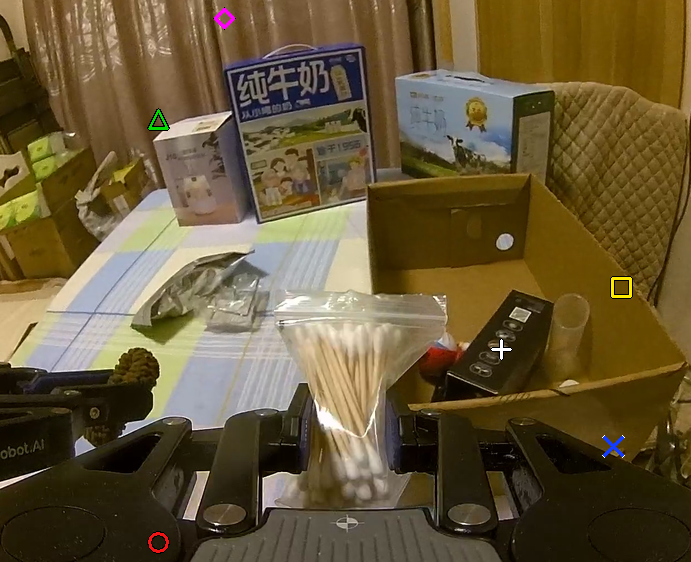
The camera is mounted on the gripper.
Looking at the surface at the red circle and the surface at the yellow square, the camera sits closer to the surface at the red circle.
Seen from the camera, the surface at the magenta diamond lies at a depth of 137.2cm.
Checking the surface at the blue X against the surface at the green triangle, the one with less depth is the surface at the blue X.
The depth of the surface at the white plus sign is 31.9cm.
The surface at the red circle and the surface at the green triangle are 198.0cm apart.
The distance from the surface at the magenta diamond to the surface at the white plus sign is 163.3cm.
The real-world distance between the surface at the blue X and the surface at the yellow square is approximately 13.1cm.
